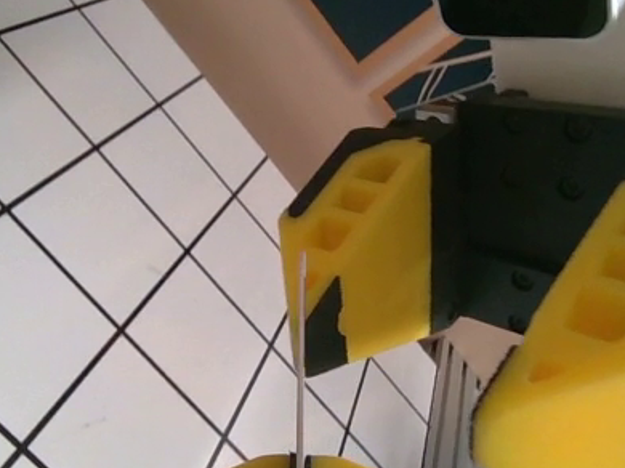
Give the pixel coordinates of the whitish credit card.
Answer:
(300,351)

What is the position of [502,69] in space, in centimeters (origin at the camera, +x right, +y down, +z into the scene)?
(5.1, -4.4, 17.4)

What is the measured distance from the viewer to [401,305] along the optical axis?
0.165 meters

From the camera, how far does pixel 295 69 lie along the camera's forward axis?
65.6 centimetres

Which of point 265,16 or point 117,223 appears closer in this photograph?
point 117,223

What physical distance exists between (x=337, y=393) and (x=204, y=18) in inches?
15.43

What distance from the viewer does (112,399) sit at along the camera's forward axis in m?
0.364

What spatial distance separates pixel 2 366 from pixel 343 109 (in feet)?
1.443

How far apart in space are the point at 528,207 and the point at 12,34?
406 millimetres

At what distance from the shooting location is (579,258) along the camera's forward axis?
12.1 centimetres

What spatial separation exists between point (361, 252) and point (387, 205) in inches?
0.55

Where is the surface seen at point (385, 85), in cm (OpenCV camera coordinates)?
(7.3, -14.8, 64.5)

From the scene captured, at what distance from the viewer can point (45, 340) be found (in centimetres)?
34.9

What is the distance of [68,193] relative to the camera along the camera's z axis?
1.361 ft

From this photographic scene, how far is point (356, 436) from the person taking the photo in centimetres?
53.1

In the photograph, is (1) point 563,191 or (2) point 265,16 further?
(2) point 265,16

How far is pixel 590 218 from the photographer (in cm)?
16.4

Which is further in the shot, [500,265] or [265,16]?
[265,16]
